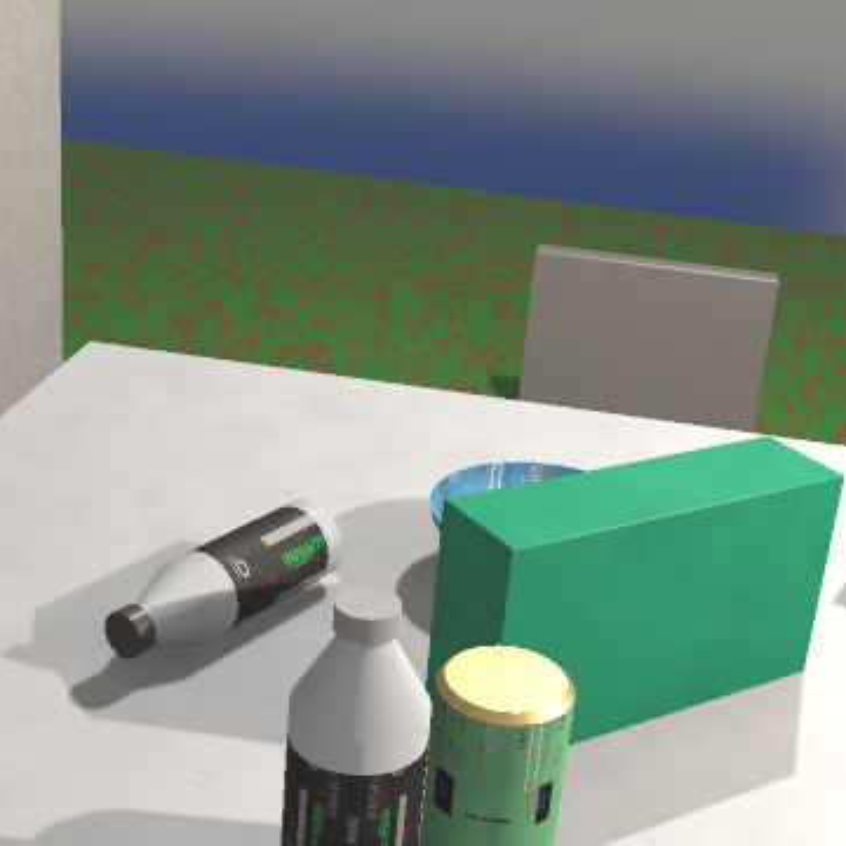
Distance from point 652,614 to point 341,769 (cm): 26.9
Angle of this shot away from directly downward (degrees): 68
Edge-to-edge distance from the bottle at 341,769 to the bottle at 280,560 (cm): 19.2
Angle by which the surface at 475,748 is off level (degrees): 90
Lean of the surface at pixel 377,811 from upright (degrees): 0
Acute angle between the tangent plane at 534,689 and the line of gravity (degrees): 90
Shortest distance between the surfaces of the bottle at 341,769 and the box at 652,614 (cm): 10.6
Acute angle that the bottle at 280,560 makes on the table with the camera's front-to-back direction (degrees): 33
